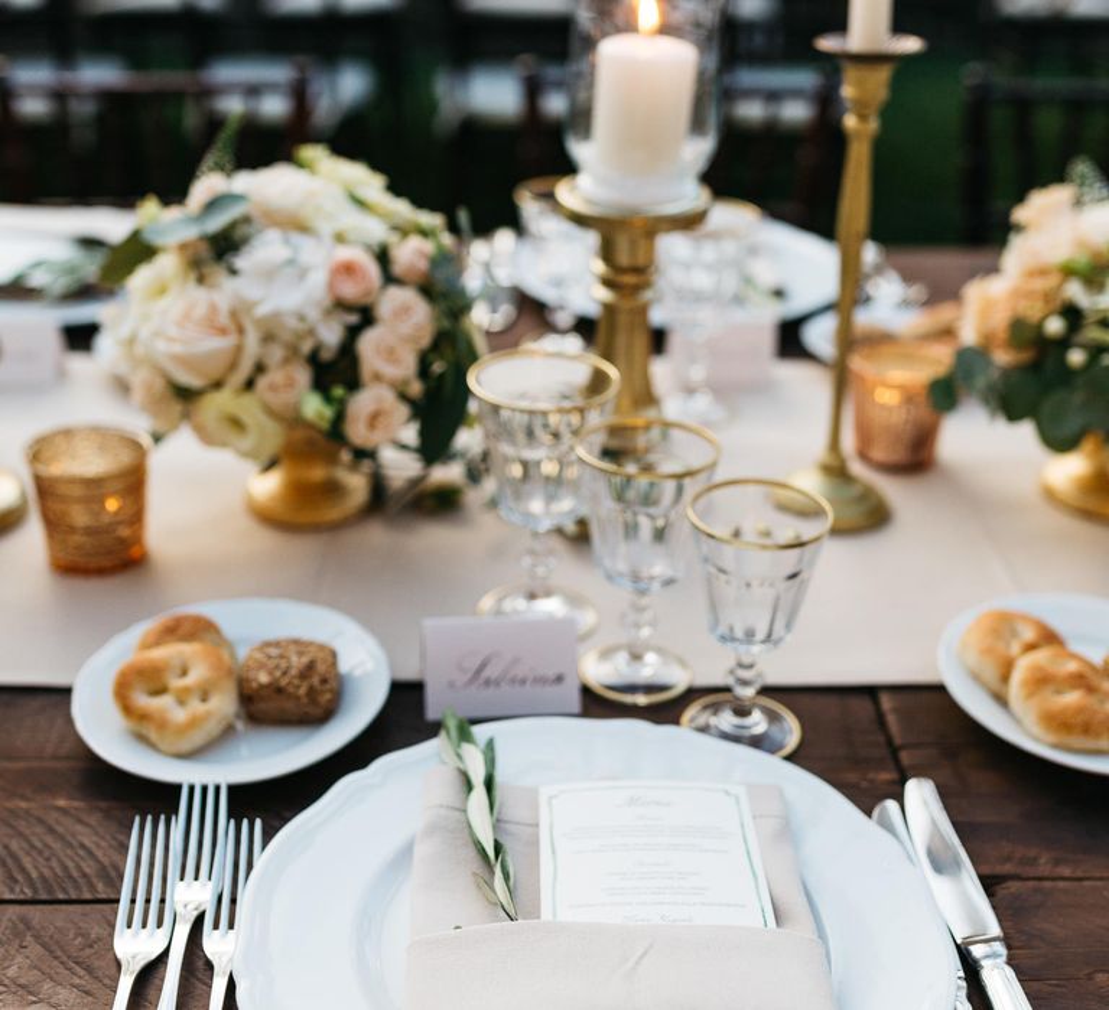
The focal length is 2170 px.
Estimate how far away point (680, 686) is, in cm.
118.6
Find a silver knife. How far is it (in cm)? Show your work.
Location: (900, 833)
Edges: (884, 800), (969, 1009)
Size in pixels = sqrt((969 - 884)^2 + (1009 - 800)^2) = 226 px
True size: about 11.0 cm
Distance from the camera = focal length * true size / size in pixels = 2170 * 11.0 / 226 = 105.6 cm
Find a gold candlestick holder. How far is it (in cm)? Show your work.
Location: (851, 243)
Edges: (838, 528), (868, 52)
Size in pixels = sqrt((868 - 838)^2 + (528 - 52)^2) = 477 px
True size: about 28.7 cm
Distance from the camera = focal length * true size / size in pixels = 2170 * 28.7 / 477 = 130.6 cm
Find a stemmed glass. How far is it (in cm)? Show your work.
Location: (641, 541)
Edges: (633, 703), (647, 417)
Size in pixels = sqrt((647 - 633)^2 + (703 - 417)^2) = 286 px
True size: about 15.3 cm
Distance from the camera = focal length * true size / size in pixels = 2170 * 15.3 / 286 = 116.1 cm
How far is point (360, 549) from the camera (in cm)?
133.5
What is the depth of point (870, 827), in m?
1.040
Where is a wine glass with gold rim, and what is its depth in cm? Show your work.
Location: (539, 460)
Edges: (539, 613), (542, 351)
Size in pixels = sqrt((542 - 539)^2 + (613 - 351)^2) = 262 px
True size: about 14.7 cm
Distance from the camera = focal length * true size / size in pixels = 2170 * 14.7 / 262 = 121.8 cm
